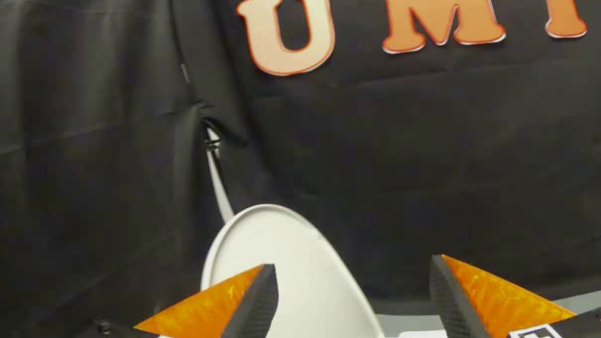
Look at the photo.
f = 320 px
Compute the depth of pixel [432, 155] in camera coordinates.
101.1 cm
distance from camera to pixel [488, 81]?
84.6 cm
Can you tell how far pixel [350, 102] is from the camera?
103.4 cm
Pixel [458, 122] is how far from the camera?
93.5 cm
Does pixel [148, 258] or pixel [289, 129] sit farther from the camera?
pixel [289, 129]
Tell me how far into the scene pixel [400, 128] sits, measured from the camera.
101.4 cm
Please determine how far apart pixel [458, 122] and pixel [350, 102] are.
36.9 cm
